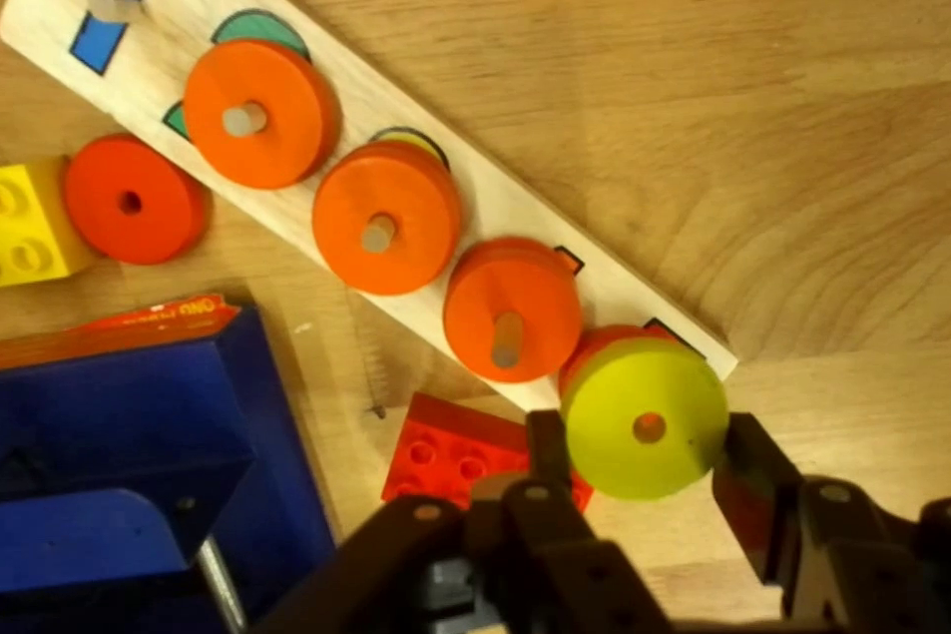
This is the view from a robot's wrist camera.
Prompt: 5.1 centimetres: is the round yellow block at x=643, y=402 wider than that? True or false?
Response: false

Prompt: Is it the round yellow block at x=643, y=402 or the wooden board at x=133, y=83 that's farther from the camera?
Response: the wooden board

